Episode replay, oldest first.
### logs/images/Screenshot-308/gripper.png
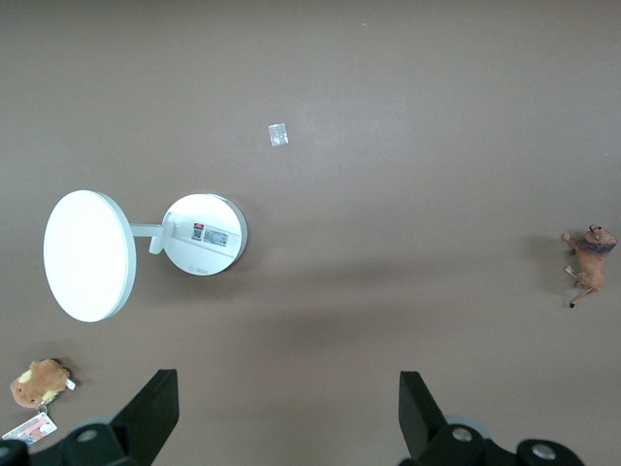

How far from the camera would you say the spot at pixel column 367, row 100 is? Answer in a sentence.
That's 530 millimeters.
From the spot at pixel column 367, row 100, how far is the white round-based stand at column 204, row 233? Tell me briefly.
About 299 millimeters, straight-line.
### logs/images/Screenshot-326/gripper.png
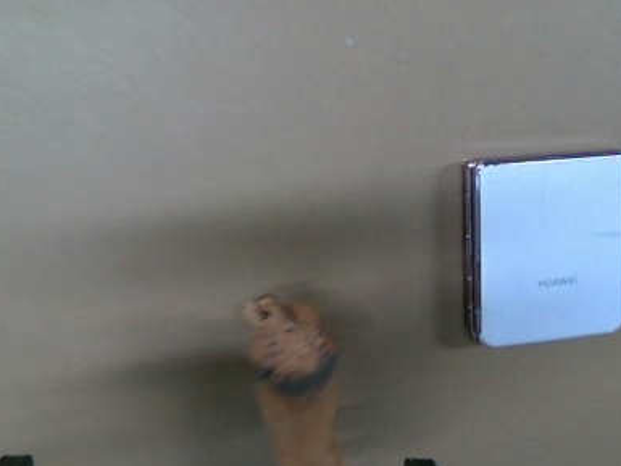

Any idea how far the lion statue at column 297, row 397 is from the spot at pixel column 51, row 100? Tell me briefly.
~156 millimeters
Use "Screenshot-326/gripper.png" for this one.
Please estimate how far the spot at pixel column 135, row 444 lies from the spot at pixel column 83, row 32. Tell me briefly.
Around 183 millimeters, point to point.
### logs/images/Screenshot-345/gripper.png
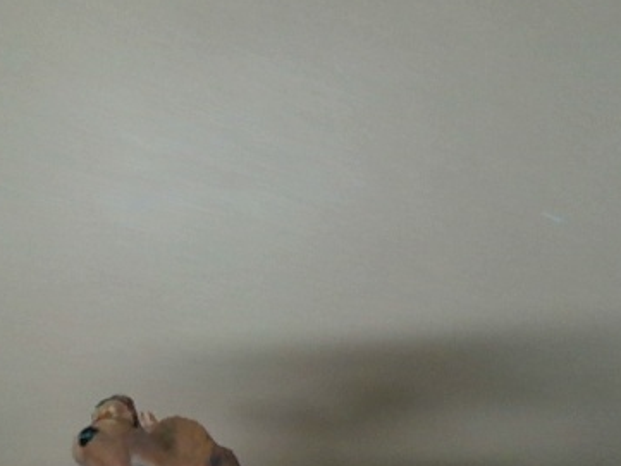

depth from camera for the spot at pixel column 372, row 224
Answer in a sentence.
The camera is 271 millimeters from the spot at pixel column 372, row 224.
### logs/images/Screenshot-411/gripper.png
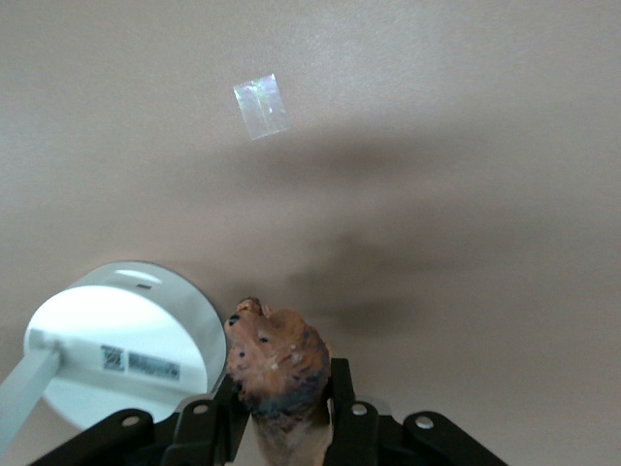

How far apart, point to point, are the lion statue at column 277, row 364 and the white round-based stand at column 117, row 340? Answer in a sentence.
I get 148 millimeters.
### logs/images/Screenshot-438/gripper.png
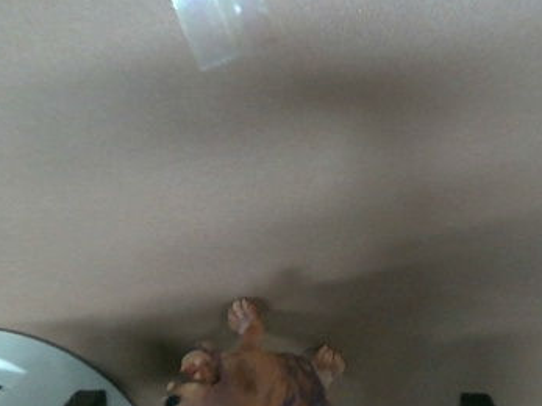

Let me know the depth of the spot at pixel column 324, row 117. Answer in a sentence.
It's 168 millimeters away.
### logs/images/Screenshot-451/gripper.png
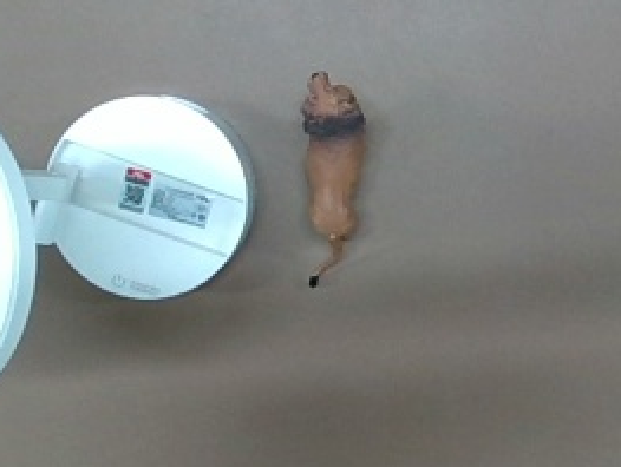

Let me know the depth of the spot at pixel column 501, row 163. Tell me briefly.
540 millimeters, roughly.
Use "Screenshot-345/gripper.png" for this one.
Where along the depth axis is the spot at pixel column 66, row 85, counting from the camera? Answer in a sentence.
It's 271 millimeters away.
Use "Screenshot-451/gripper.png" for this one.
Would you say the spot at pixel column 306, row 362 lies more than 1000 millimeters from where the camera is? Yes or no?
no
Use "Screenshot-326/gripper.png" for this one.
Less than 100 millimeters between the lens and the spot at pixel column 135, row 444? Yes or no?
no
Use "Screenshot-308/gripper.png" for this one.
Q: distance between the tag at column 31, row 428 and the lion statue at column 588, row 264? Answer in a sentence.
I'd say 897 millimeters.
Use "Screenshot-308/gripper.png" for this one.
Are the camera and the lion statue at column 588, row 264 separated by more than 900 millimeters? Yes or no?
no
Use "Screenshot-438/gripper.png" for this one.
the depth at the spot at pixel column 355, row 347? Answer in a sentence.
That's 189 millimeters.
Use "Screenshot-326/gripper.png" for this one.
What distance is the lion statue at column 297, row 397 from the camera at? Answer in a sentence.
It's roughly 231 millimeters from the lens.
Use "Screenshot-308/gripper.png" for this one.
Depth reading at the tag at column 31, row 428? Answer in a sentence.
That's 611 millimeters.
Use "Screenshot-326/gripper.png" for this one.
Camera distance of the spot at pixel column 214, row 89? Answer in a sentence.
The depth is 262 millimeters.
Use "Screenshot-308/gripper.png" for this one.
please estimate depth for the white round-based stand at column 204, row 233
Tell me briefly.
About 535 millimeters from the camera.
